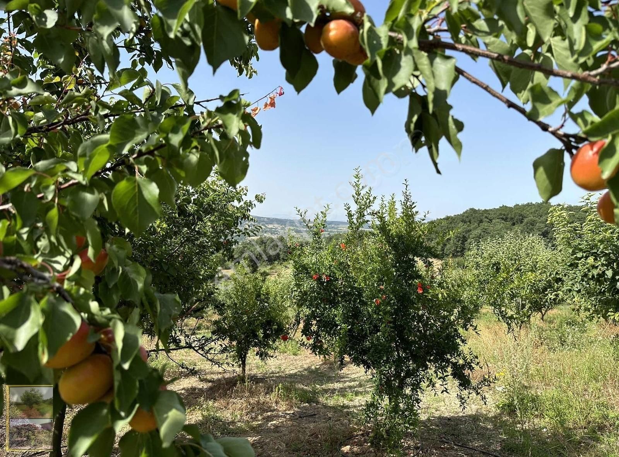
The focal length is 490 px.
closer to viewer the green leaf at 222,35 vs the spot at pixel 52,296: The spot at pixel 52,296
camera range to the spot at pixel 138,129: 600 mm
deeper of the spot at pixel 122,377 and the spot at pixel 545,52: The spot at pixel 545,52
